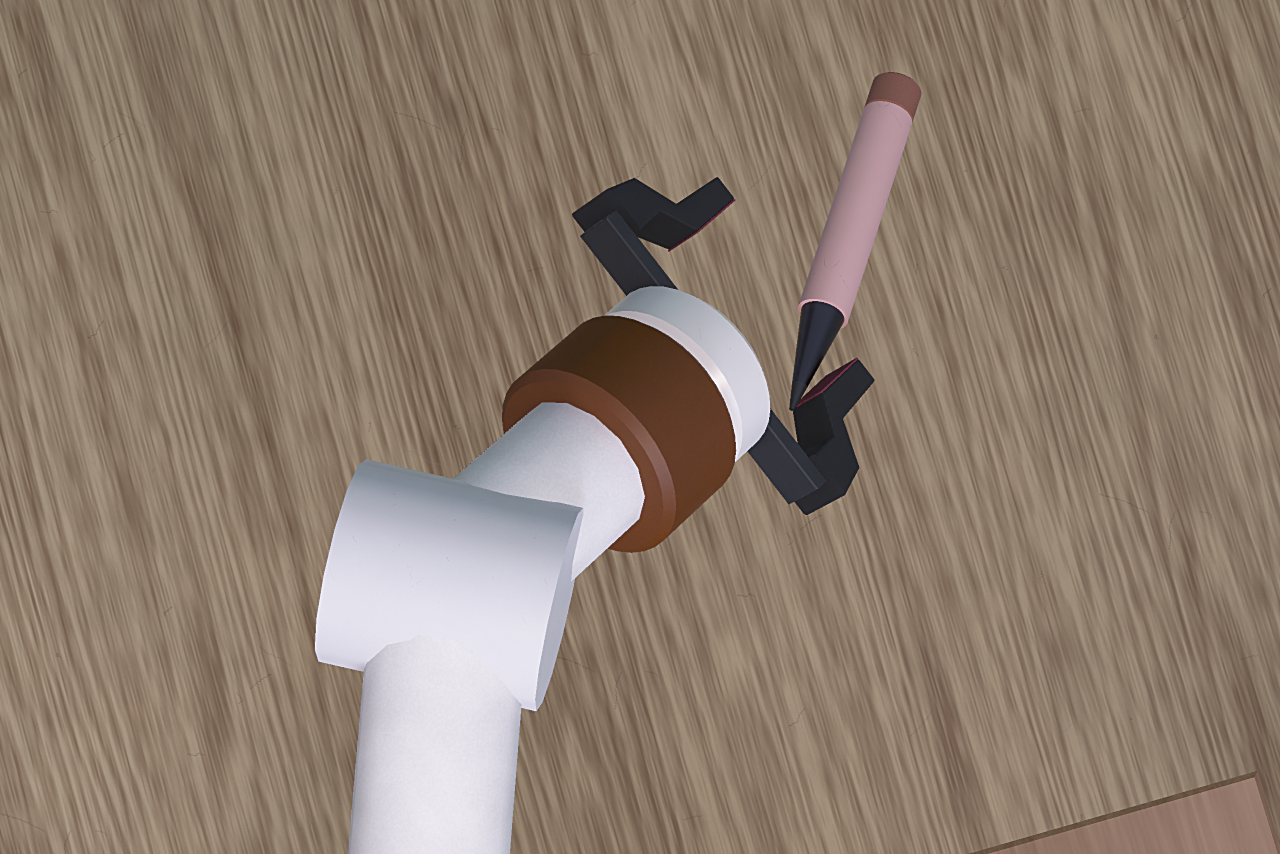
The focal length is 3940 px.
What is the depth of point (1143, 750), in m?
2.179
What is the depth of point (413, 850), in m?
1.225
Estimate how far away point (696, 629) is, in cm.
220.0
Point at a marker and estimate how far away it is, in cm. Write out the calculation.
Location: (853, 222)
Endpoints: (822, 234), (870, 250)
Size in the image = √((870 − 822)² + (250 − 234)²) = 51 px
True size ≈ 1.8 cm
Distance from the camera = focal length × true size ÷ size in the image = 3940 × 1.8 ÷ 51 = 139.1 cm
